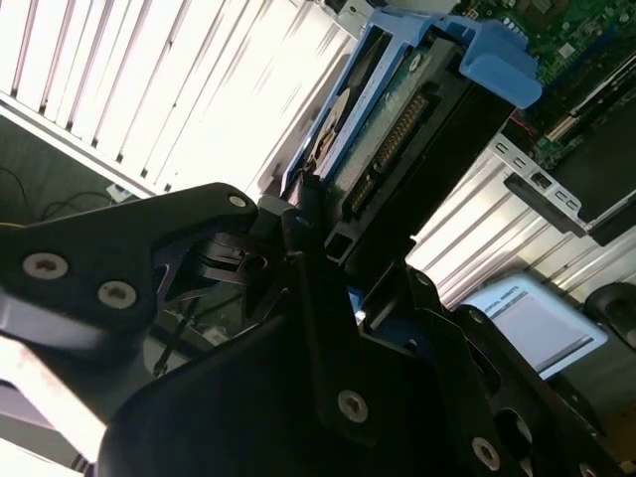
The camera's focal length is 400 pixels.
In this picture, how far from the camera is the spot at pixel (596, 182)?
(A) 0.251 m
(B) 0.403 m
B
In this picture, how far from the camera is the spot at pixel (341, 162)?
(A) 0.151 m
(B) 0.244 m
A
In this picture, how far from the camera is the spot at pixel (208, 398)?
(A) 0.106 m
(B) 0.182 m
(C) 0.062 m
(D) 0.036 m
C
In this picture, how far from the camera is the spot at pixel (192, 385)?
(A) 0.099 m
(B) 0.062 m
B
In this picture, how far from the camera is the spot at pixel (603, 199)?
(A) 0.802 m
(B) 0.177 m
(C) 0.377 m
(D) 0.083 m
C
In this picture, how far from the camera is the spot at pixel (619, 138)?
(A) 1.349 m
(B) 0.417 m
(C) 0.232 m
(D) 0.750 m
B
